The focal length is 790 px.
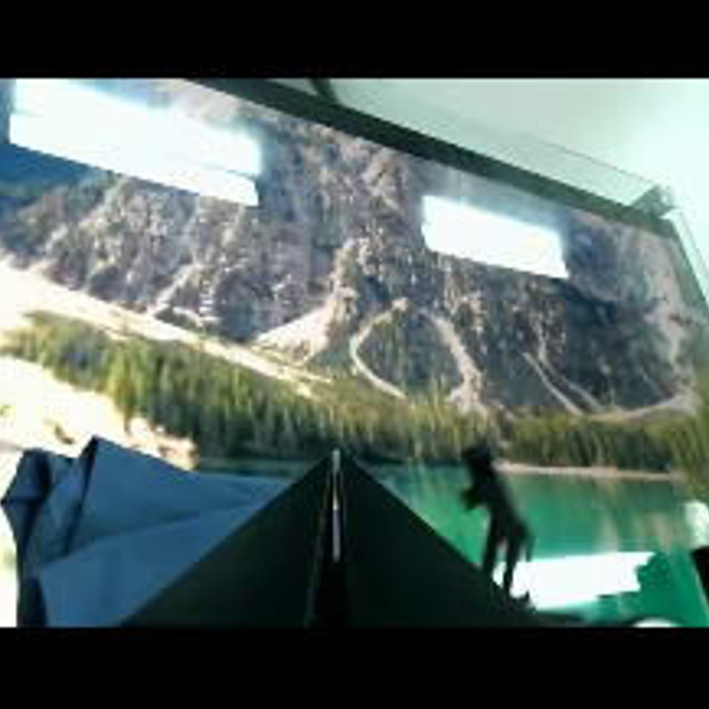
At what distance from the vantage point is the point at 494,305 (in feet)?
3.40

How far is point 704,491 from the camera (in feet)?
3.68

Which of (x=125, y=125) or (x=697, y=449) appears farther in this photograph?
(x=697, y=449)

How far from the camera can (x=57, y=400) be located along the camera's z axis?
0.62 meters

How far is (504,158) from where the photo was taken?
1218 mm

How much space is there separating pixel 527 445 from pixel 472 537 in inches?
6.52

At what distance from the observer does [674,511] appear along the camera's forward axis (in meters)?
1.06

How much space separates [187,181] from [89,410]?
295 mm

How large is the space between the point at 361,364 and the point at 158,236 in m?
0.25

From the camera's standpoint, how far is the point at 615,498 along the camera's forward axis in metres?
1.00

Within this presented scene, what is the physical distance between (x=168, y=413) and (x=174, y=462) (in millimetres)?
48

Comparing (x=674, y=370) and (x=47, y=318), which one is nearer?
(x=47, y=318)

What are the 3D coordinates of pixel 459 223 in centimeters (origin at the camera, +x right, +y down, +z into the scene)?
(14.1, -17.7, 107.1)

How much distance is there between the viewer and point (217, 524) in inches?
23.87

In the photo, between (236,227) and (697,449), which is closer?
(236,227)

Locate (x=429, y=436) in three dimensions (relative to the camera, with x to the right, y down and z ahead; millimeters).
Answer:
(82, 89, 858)

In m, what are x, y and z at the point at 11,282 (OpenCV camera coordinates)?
(-0.284, -0.060, 0.644)

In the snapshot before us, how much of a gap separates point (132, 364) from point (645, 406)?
762mm

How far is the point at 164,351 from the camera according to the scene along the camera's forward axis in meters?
0.70

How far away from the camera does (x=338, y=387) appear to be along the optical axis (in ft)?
2.66

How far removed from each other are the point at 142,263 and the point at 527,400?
50.6cm
